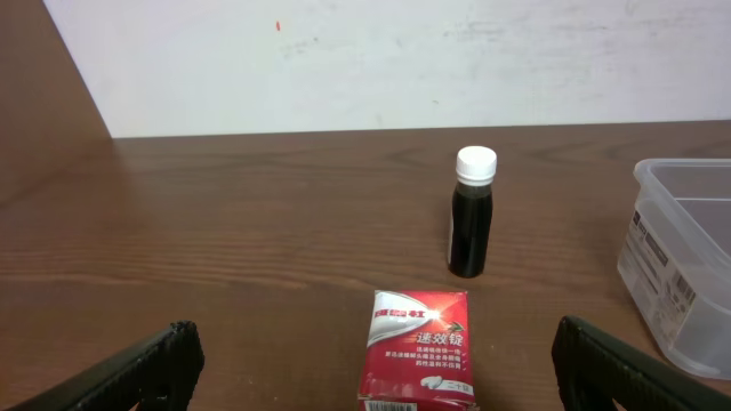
Given that the white printed sticker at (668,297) won't move, must the bottle go left or right to reach it?
right
Which way, left or right, should the white cap at (475,158) be dragged across the image to reach the container at (674,267)?
right
To drag the red box at (417,371) across to the white cap at (475,158), does it go up or down in the image?
up
Measured from the red box at (417,371), is the container at (674,267) up or down in the camera frame?
up
To put the container at (674,267) at the bottle, which way in the frame must it move? Answer with up or down.
up
Left or right: which lateral move takes the gripper away from the red box at (417,371)?
left
If the robot picked up the white printed sticker and carried it over to the white cap at (475,158), would it move up or down in the image?
up
to bring the bottle to the red box at (417,371), closer to camera or farther from camera?
closer
